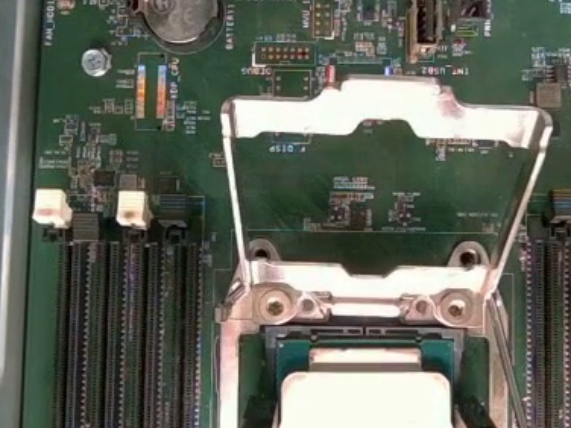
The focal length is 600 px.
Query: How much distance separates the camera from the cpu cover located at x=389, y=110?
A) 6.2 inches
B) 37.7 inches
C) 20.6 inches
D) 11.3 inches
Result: A
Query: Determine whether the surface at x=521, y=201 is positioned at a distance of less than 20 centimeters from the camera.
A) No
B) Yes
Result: B
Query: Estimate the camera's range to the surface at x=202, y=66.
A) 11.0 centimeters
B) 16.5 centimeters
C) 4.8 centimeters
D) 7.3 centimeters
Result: B
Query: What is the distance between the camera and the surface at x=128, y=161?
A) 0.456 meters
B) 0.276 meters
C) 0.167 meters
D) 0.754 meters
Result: C
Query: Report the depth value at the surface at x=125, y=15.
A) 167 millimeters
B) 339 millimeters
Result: A
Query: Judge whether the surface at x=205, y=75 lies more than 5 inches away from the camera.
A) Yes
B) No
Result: A
